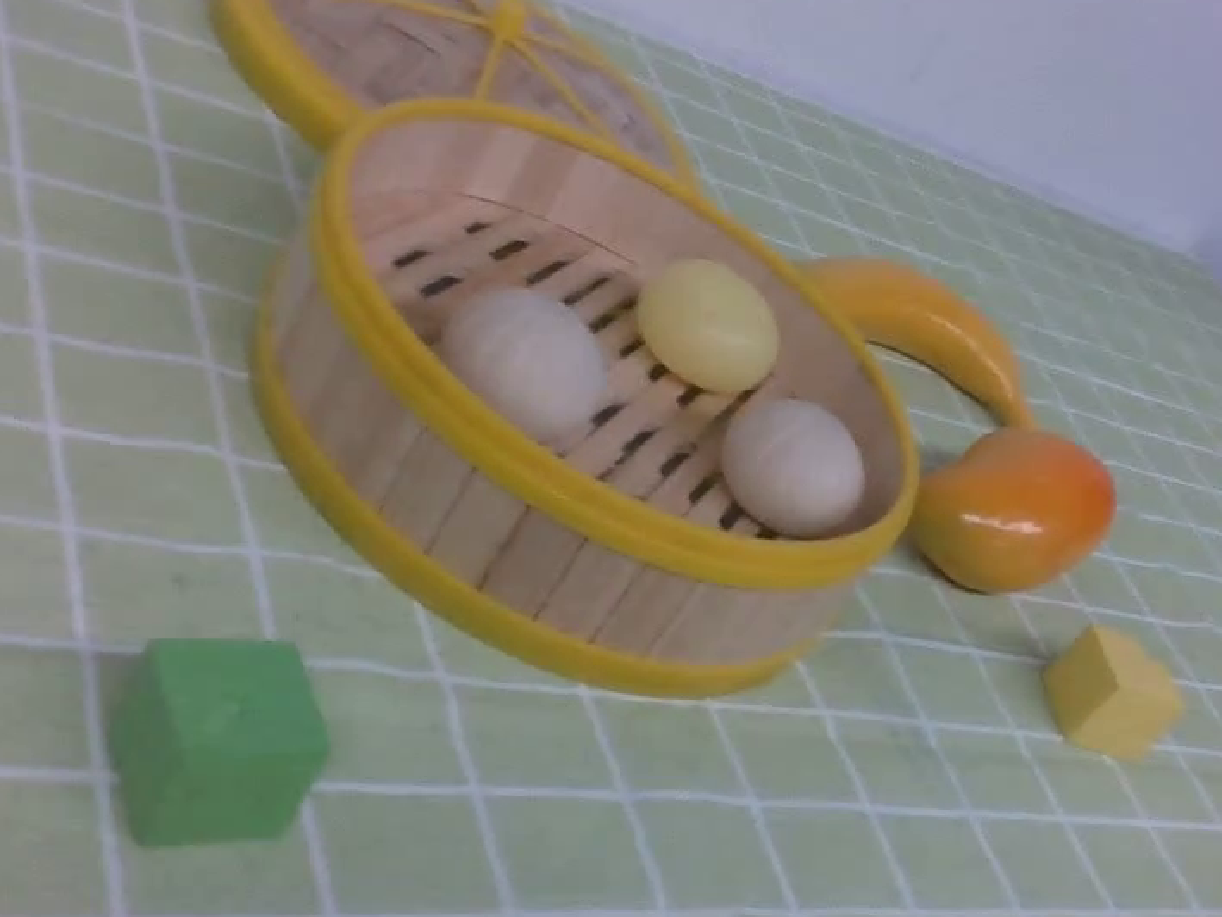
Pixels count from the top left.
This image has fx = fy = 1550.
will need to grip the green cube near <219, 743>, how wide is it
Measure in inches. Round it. Just about 2in.
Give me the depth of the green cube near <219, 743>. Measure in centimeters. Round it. Somewhere near 35cm.
